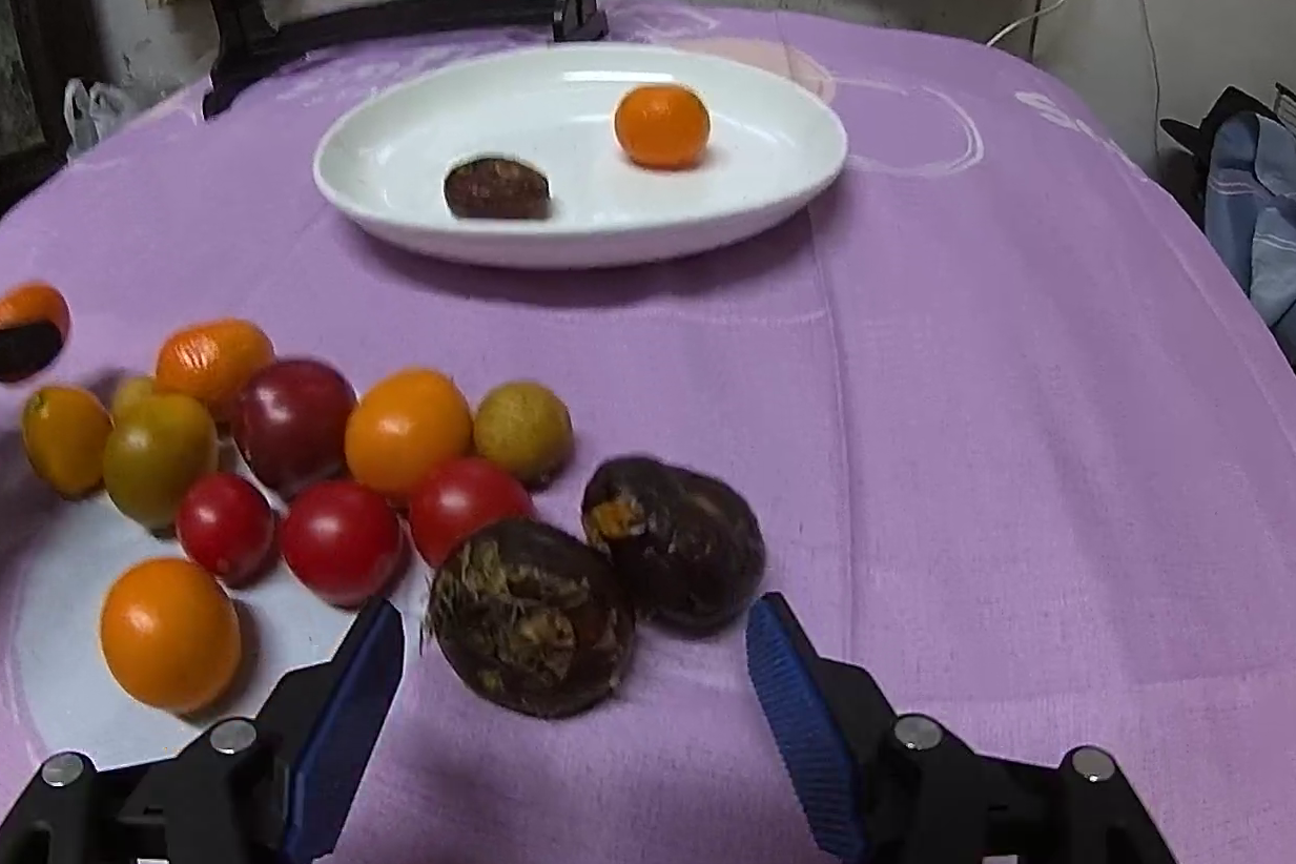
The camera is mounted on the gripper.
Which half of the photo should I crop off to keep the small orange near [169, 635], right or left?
right
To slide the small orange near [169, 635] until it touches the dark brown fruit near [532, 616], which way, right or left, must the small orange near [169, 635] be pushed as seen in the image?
right
